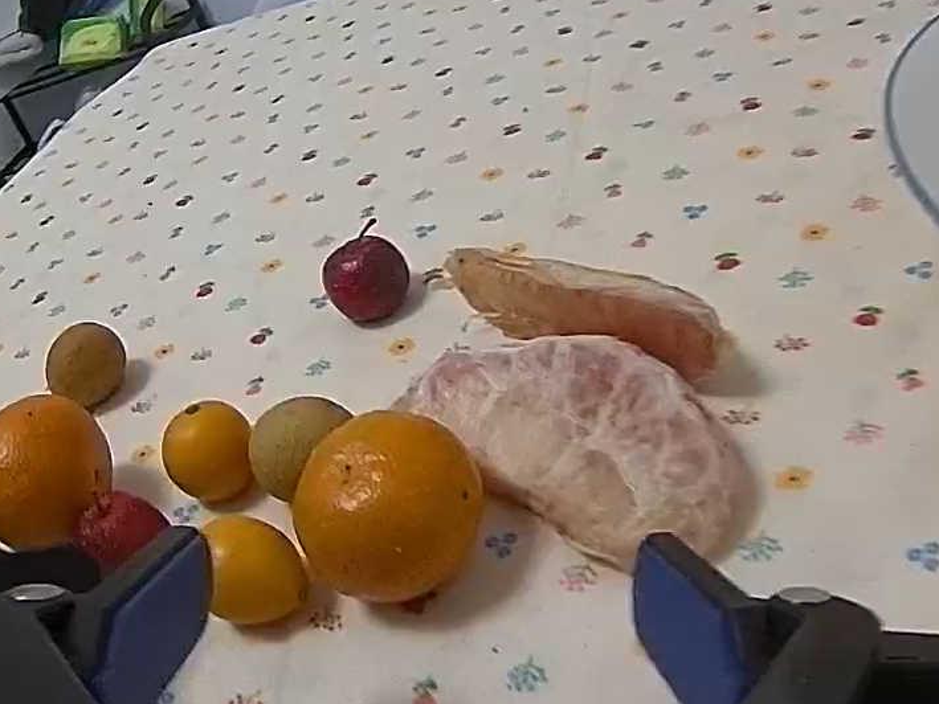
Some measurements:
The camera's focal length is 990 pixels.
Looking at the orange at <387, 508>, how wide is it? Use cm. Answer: The width of the orange at <387, 508> is 3.7 centimetres.
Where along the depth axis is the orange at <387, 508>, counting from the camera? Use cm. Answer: The depth of the orange at <387, 508> is 19.0 centimetres.
